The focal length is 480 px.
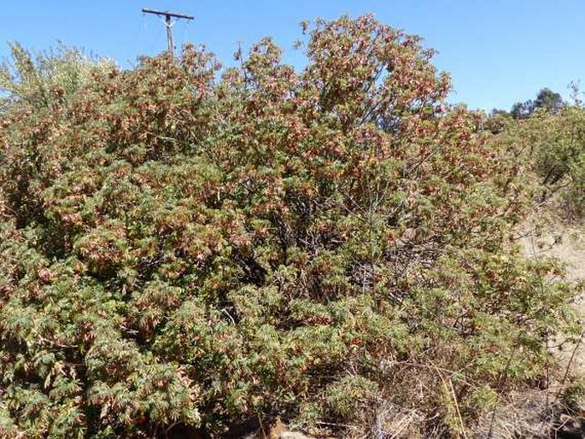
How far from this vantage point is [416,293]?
595 cm

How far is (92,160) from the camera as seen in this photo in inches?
252

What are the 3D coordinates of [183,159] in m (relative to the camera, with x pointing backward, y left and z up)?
(-6.55, 1.49, 0.82)

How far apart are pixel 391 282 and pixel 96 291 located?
12.3ft

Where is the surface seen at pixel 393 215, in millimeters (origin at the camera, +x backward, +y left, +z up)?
(-6723, -1407, 54)

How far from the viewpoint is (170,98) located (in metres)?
6.76

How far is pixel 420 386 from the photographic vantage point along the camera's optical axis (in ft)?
18.3

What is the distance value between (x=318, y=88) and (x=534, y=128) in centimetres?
1471

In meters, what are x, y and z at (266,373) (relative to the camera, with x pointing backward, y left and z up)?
(-5.36, 0.29, -1.72)

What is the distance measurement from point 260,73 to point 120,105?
2.11 metres

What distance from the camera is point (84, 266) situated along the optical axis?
5.54 meters

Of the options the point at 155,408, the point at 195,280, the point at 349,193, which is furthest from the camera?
the point at 349,193

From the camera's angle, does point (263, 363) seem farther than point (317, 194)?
No

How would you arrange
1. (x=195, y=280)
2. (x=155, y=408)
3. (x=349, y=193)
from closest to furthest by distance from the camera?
(x=155, y=408), (x=195, y=280), (x=349, y=193)

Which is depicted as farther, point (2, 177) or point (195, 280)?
point (2, 177)

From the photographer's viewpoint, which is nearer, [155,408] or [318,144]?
[155,408]

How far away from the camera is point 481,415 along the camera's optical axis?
5484 millimetres

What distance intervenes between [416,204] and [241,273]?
248 cm

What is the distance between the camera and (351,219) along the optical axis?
20.6ft

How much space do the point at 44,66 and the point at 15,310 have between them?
11.1 meters

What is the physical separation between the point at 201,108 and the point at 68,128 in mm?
1926

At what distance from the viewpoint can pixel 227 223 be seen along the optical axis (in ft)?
19.2

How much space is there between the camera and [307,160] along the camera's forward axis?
21.4 ft
